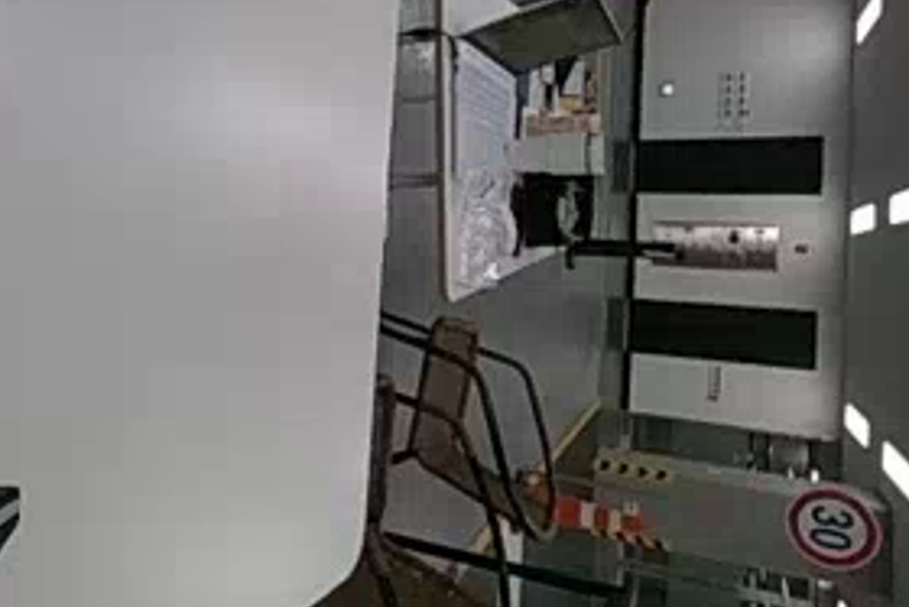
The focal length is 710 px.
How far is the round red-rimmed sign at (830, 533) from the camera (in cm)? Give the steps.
Actual size ≈ 42.5 cm
Edges: (807, 557), (860, 504)
Apparent size = √((860 - 807)² + (557 - 504)²) = 75 px
Depth = focal length · actual size / apparent size = 710 · 42.5 / 75 = 402.3 cm
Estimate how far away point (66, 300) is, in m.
0.381
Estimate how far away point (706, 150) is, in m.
9.502
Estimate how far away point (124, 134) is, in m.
0.413
